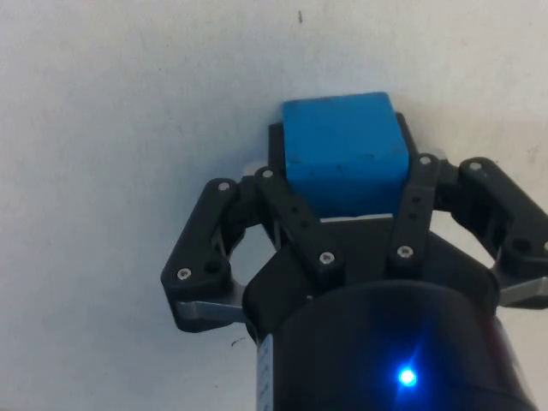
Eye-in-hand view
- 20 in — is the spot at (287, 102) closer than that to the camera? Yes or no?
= yes
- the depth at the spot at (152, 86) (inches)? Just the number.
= 9.6
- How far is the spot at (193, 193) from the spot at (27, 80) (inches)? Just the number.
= 3.8
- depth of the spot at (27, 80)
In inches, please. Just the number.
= 9.6
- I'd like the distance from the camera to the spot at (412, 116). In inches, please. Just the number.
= 9.9
